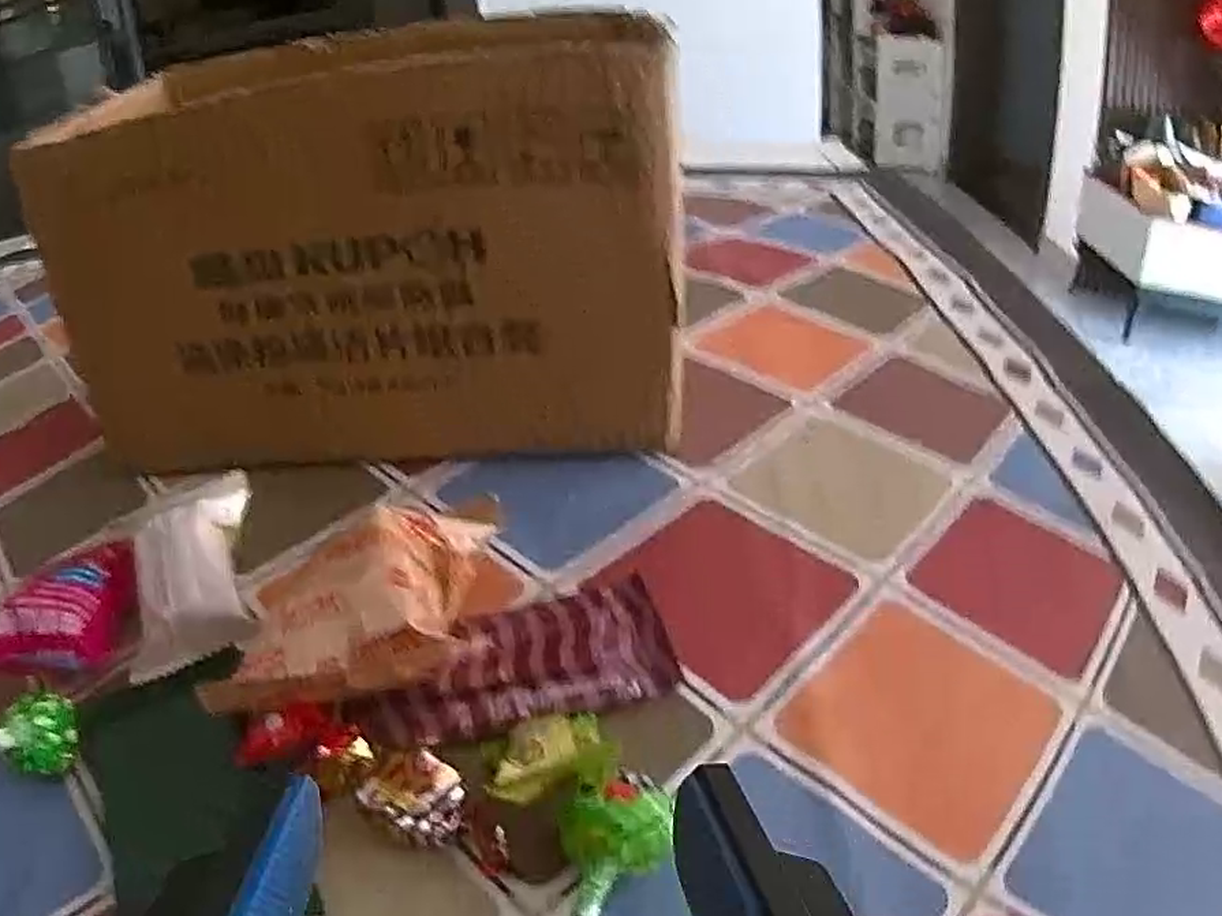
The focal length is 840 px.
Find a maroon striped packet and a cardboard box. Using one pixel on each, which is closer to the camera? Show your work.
Maroon striped packet: at (594, 649), depth ≈ 22.6 cm
Cardboard box: at (389, 242), depth ≈ 25.6 cm
Compare the depths: 22.6 < 25.6
Closer: maroon striped packet
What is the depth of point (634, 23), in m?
0.305
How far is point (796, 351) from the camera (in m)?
0.362
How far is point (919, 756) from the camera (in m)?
0.195
